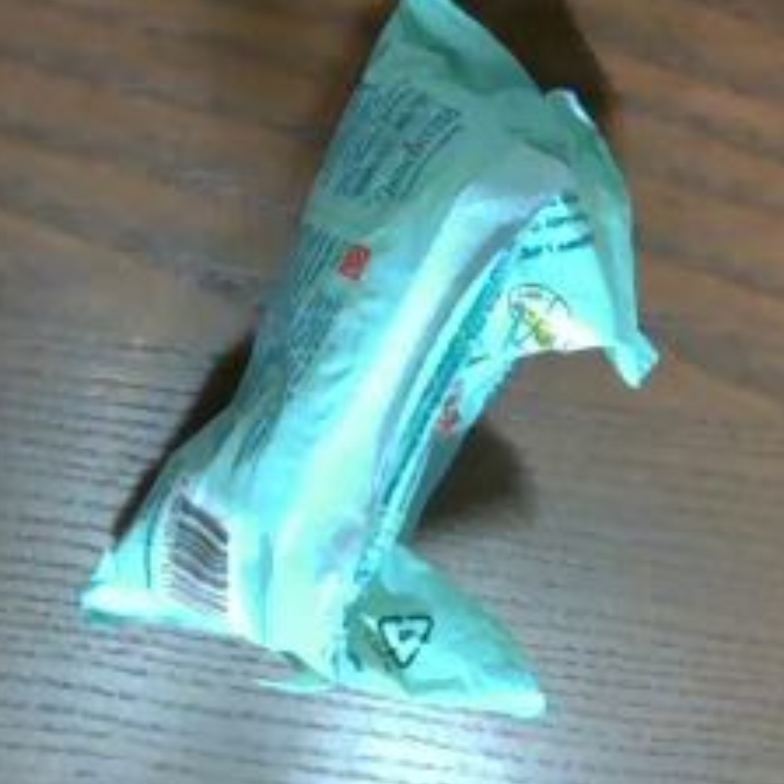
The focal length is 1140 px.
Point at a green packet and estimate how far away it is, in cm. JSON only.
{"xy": [456, 274], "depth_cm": 16.8}
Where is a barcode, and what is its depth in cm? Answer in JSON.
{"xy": [197, 533], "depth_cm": 18.2}
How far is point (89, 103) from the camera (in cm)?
20.0
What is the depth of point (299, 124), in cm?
20.4
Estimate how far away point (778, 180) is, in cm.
21.5
